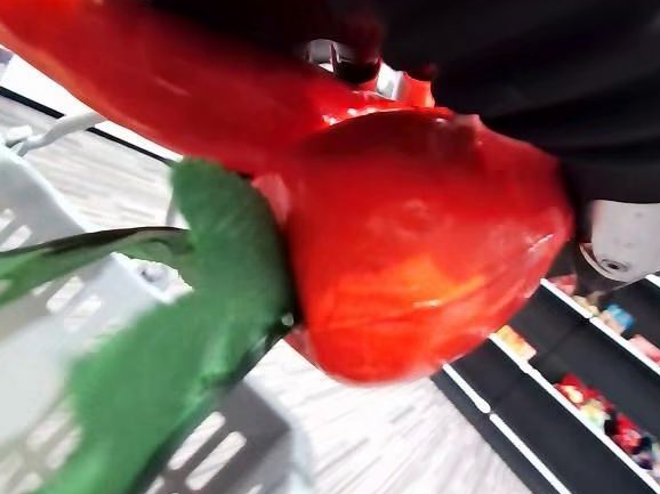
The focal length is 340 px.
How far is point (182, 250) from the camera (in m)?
0.089
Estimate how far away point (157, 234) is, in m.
0.092
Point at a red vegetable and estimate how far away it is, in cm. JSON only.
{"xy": [427, 224], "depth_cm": 6.8}
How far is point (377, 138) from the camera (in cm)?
7.3
